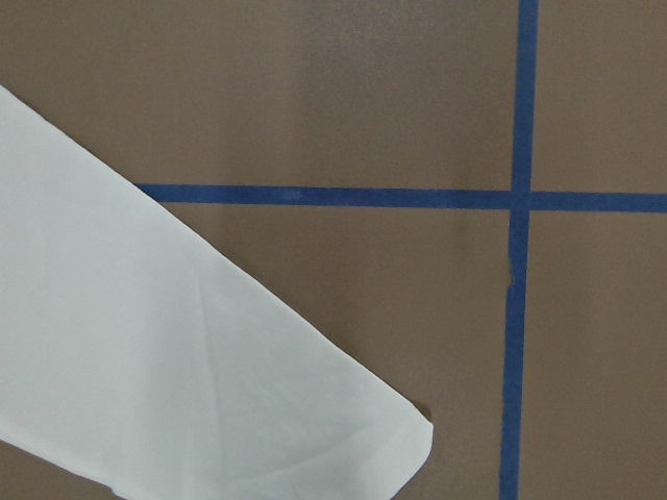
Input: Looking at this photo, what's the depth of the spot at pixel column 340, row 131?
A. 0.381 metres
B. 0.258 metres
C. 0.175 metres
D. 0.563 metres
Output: B. 0.258 metres
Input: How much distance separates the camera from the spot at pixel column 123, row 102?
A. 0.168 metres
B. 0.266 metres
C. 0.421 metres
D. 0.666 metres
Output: B. 0.266 metres
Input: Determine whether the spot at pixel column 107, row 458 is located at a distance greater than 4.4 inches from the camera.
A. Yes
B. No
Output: A. Yes
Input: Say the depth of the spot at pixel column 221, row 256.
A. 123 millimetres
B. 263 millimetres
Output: B. 263 millimetres
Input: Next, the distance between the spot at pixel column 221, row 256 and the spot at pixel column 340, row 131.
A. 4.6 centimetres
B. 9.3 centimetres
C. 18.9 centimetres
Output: B. 9.3 centimetres
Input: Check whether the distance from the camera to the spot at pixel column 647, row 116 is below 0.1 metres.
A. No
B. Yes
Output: A. No
